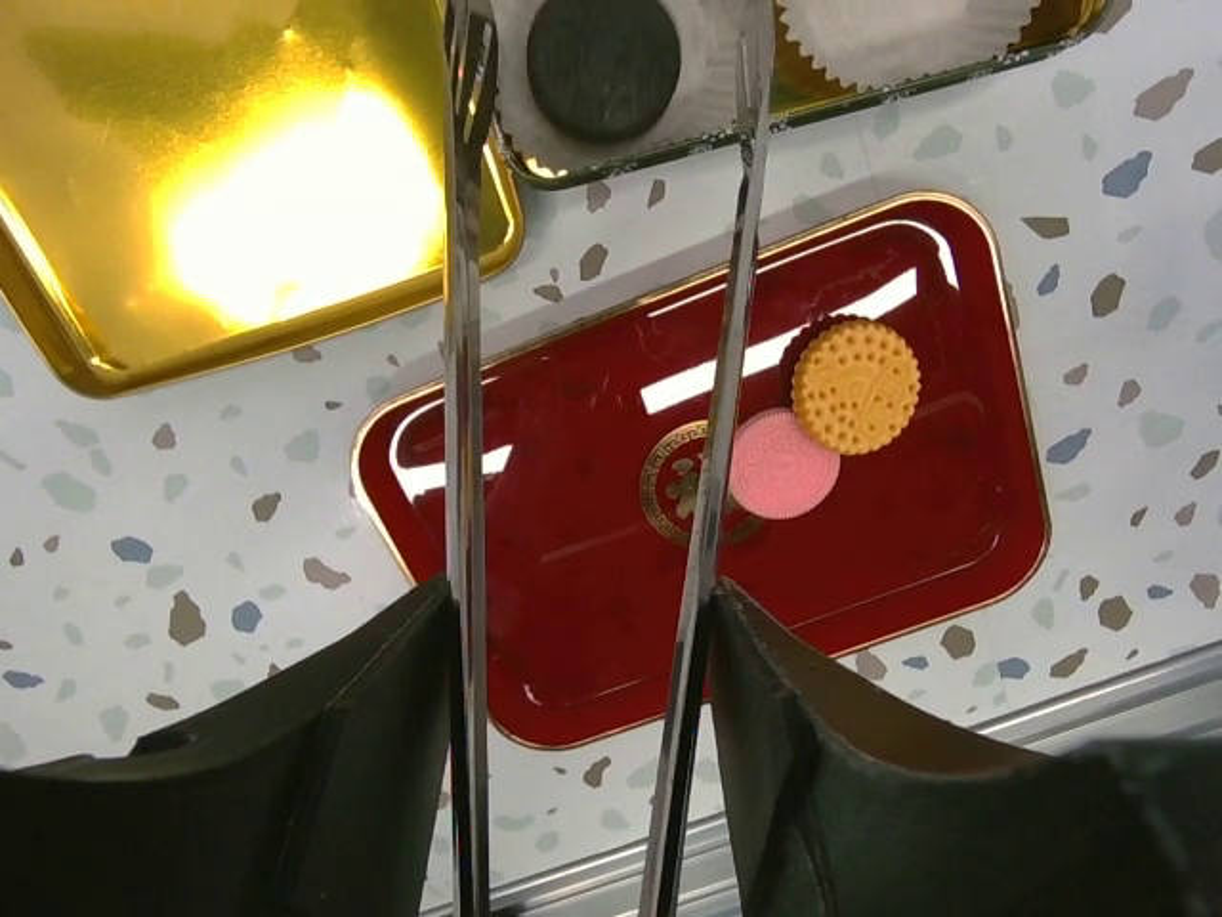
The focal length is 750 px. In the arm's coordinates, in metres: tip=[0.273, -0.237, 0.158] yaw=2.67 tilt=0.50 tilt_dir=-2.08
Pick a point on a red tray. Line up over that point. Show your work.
Red tray: at (930, 526)
Where the gripper would land: (588, 403)
Gap right in the image ≈ 0.141 m
Gap up in the image ≈ -0.053 m
Image right, in the arm's axes = (cos(yaw), sin(yaw)) = (cos(2.67), sin(2.67)) = (-0.891, 0.454)
Image up, in the arm's axes = (-sin(yaw), cos(yaw)) = (-0.454, -0.891)
Move = gap right · image right + gap up · image up = 0.141 · (-0.891, 0.454) + (-0.053) · (-0.454, -0.891) = (-0.102, 0.111) m
Goal = tip + move = (0.273, -0.237) + (-0.102, 0.111) = (0.171, -0.126) m
Distance to move = √((-0.102)² + 0.111²) = 0.151 m
Lined up already (within 0.02 m)? 0.151 ≥ 0.02, so no
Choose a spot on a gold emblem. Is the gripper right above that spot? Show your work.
Gold emblem: at (673, 467)
Where the gripper would land: (588, 403)
Gap right in the image ≈ 0.032 m
Gap up in the image ≈ -0.026 m
Image right, in the arm's axes = (cos(yaw), sin(yaw)) = (cos(2.67), sin(2.67)) = (-0.891, 0.454)
Image up, in the arm's axes = (-sin(yaw), cos(yaw)) = (-0.454, -0.891)
Move = gap right · image right + gap up · image up = 0.032 · (-0.891, 0.454) + (-0.026) · (-0.454, -0.891) = (-0.017, 0.038) m
Goal = tip + move = (0.273, -0.237) + (-0.017, 0.038) = (0.256, -0.199) m
Distance to move = √((-0.017)² + 0.038²) = 0.042 m
Lined up (within 0.02 m)? 0.042 ≥ 0.02, so no
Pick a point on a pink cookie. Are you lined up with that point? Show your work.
Pink cookie: at (783, 472)
Where the gripper would land: (588, 403)
Gap right in the image ≈ 0.075 m
Gap up in the image ≈ -0.026 m
Image right, in the arm's axes = (cos(yaw), sin(yaw)) = (cos(2.67), sin(2.67)) = (-0.891, 0.454)
Image up, in the arm's axes = (-sin(yaw), cos(yaw)) = (-0.454, -0.891)
Move = gap right · image right + gap up · image up = 0.075 · (-0.891, 0.454) + (-0.026) · (-0.454, -0.891) = (-0.055, 0.057) m
Goal = tip + move = (0.273, -0.237) + (-0.055, 0.057) = (0.218, -0.180) m
Distance to move = √((-0.055)² + 0.057²) = 0.079 m
Lined up (within 0.02 m)? 0.079 ≥ 0.02, so no
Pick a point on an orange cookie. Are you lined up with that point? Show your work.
Orange cookie: at (860, 373)
Where the gripper would land: (588, 403)
Gap right in the image ≈ 0.097 m
Gap up in the image ≈ 0.015 m
Image right, in the arm's axes = (cos(yaw), sin(yaw)) = (cos(2.67), sin(2.67)) = (-0.891, 0.454)
Image up, in the arm's axes = (-sin(yaw), cos(yaw)) = (-0.454, -0.891)
Move = gap right · image right + gap up · image up = 0.097 · (-0.891, 0.454) + 0.015 · (-0.454, -0.891) = (-0.093, 0.031) m
Goal = tip + move = (0.273, -0.237) + (-0.093, 0.031) = (0.180, -0.206) m
Distance to move = √((-0.093)² + 0.031²) = 0.098 m
Lined up (within 0.02 m)? 0.098 ≥ 0.02, so no
